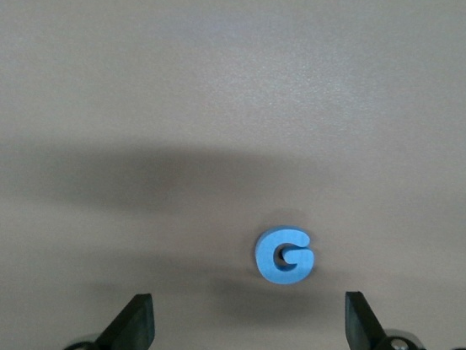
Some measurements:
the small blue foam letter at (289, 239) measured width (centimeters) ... 3.1
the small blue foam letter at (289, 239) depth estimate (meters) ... 0.174
